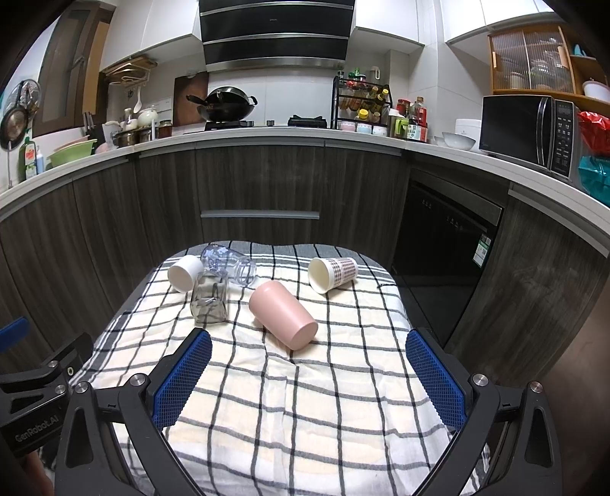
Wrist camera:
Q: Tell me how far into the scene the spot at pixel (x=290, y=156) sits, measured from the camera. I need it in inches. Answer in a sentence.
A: Relative to the camera, the spot at pixel (x=290, y=156) sits at a depth of 37.7 in.
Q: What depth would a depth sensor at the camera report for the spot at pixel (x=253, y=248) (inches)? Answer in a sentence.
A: From where the picture was taken, the spot at pixel (x=253, y=248) is about 25.3 in away.
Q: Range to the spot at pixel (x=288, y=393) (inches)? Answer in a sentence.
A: In this image, the depth of the spot at pixel (x=288, y=393) is roughly 11.2 in.
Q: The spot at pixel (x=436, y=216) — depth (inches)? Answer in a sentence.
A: By my estimate, the spot at pixel (x=436, y=216) is 29.9 in from the camera.
